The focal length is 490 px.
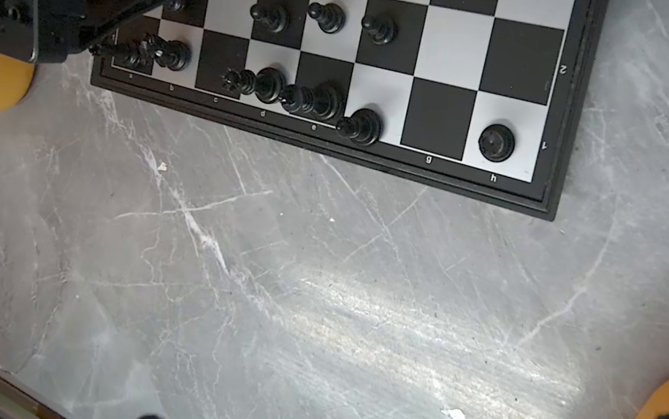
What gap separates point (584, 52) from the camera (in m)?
0.213

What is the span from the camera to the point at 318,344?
324 mm

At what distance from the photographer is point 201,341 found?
0.367 m

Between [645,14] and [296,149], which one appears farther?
[296,149]

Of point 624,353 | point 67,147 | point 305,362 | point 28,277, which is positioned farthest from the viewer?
point 28,277

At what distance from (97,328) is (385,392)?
23.5 centimetres

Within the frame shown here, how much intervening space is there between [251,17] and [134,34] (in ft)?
0.306

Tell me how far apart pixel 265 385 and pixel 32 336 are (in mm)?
221

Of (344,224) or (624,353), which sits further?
(344,224)

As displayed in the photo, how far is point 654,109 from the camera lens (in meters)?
0.220

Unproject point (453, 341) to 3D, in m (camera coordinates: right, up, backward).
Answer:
(0.070, -0.070, -0.281)

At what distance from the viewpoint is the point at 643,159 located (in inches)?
8.84

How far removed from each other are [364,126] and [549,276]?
124mm

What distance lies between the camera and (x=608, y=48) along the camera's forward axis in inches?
8.92

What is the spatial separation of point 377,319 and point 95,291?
231 millimetres

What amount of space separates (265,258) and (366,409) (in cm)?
10.8

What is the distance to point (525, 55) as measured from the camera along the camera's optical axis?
0.227 meters

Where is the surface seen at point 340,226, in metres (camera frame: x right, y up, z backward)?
(0.006, -0.008, -0.308)

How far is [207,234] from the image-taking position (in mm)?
356

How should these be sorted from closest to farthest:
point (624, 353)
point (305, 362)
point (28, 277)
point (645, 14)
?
point (645, 14) < point (624, 353) < point (305, 362) < point (28, 277)

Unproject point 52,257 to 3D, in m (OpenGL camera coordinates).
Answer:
(-0.216, -0.031, -0.429)

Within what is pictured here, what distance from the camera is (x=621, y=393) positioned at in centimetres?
24.2

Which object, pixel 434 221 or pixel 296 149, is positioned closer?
pixel 434 221
